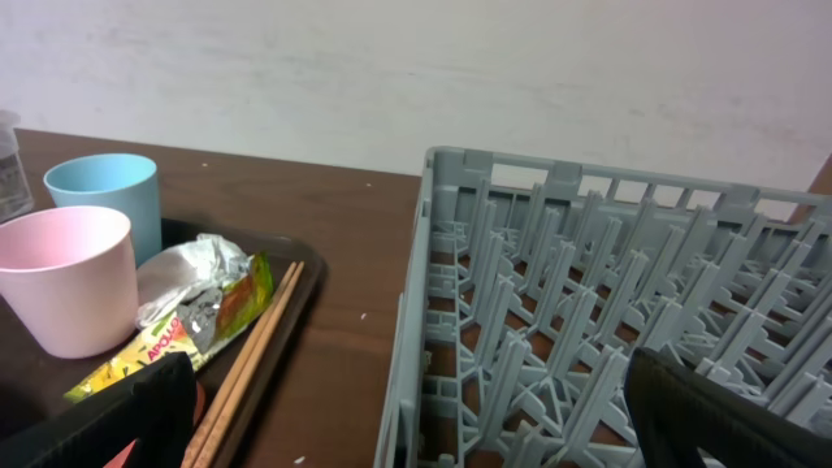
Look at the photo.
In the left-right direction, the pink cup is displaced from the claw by twenty centimetres left.
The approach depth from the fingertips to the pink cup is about thirteen centimetres.
